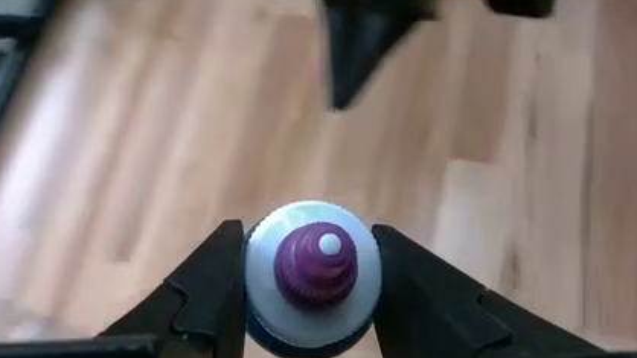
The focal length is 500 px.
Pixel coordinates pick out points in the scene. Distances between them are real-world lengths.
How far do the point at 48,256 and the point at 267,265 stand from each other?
0.38 m

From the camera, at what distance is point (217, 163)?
40.1 cm

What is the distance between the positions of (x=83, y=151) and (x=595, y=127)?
0.41 metres

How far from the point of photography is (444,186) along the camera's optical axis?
1.195 ft

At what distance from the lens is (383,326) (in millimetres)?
94

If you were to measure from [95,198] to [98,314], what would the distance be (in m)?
0.10

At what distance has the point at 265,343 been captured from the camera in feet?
0.30

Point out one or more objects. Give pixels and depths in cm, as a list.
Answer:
- purple-capped food coloring bottle (311, 274): 8.5 cm

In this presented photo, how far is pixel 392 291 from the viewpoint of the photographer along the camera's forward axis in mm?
90

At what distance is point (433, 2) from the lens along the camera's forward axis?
27.3 centimetres

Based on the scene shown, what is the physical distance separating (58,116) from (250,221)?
22.3 cm

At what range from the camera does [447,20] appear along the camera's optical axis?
1.352 feet

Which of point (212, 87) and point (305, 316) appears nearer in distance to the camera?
point (305, 316)

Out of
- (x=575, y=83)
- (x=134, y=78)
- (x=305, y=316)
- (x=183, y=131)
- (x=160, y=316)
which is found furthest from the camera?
(x=134, y=78)

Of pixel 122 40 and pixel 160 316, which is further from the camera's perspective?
pixel 122 40

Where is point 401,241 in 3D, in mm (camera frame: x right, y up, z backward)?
(16, -12, -99)

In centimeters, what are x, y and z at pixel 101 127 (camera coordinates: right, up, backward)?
(-19.8, 4.7, -43.3)

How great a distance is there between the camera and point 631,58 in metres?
0.38
